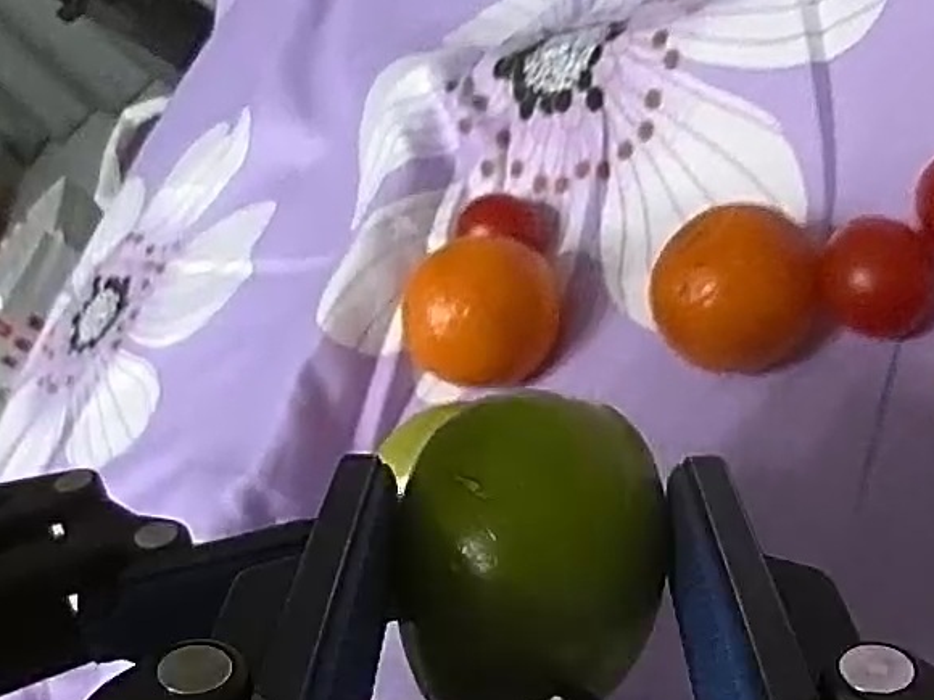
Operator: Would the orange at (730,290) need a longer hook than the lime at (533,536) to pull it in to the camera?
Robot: yes
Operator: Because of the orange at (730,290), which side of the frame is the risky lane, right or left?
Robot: right
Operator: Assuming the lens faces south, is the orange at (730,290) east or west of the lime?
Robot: west
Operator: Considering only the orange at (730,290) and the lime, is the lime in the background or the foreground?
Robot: the foreground
